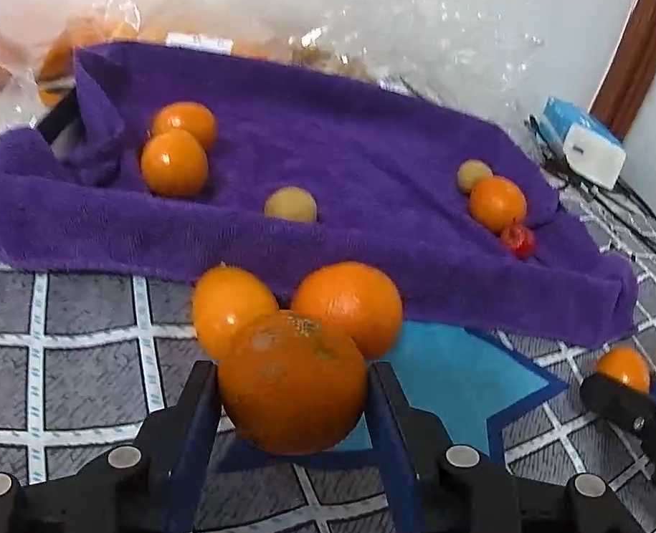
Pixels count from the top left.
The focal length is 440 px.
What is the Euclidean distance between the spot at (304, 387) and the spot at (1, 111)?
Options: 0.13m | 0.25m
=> 0.25m
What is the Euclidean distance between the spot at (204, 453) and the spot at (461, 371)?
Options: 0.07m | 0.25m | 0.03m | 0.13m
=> 0.13m
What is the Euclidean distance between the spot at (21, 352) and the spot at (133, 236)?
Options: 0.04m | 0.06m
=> 0.06m
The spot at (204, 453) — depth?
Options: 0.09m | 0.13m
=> 0.09m
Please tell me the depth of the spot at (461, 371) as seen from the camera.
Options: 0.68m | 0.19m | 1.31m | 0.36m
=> 0.19m
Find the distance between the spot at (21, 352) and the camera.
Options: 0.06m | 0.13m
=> 0.13m
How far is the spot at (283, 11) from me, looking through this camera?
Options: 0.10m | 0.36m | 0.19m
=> 0.36m
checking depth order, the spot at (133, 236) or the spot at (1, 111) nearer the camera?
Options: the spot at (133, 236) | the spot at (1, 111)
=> the spot at (133, 236)
